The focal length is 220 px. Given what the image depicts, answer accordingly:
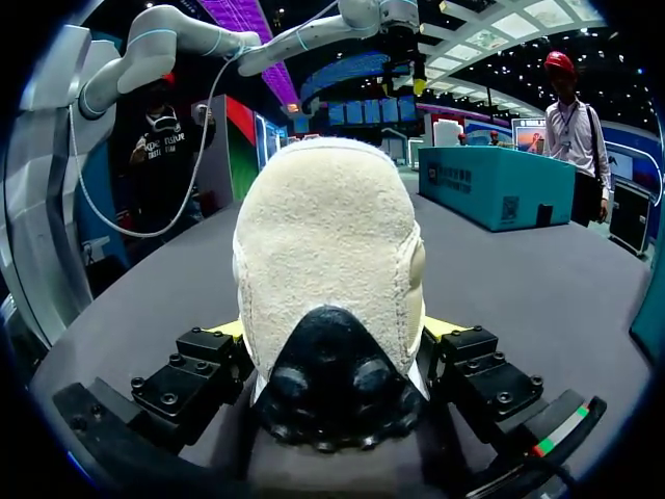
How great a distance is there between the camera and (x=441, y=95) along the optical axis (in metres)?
5.637

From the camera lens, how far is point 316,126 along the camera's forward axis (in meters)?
6.206

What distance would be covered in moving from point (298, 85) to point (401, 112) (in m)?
3.279

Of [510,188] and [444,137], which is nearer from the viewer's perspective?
[510,188]

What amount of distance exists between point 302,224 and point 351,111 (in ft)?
23.262

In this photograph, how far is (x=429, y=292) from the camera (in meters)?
0.184

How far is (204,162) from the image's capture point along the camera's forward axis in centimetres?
384.4

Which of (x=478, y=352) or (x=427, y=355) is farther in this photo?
(x=427, y=355)

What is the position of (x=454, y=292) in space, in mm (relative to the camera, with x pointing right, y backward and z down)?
(107, -177, 49)

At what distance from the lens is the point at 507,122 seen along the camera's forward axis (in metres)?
5.151

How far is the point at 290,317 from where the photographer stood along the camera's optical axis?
6.6 cm

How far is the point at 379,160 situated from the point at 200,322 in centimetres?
18.8

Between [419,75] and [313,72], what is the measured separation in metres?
6.627

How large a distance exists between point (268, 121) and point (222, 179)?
8.955 feet

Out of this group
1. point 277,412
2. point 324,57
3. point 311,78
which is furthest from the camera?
point 311,78

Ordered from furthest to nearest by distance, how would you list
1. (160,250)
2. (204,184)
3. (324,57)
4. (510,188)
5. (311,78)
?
(311,78) > (324,57) > (204,184) > (160,250) > (510,188)

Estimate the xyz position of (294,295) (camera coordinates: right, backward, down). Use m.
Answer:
(-0.013, -0.067, 0.018)

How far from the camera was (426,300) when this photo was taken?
0.568 feet

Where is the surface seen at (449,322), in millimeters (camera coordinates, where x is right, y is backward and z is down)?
(85, -143, 64)

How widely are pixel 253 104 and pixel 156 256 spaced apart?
6.241 m

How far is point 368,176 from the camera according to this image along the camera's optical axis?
6.9 cm

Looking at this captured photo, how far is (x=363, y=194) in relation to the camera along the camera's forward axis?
0.069 m

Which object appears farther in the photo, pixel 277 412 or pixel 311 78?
pixel 311 78
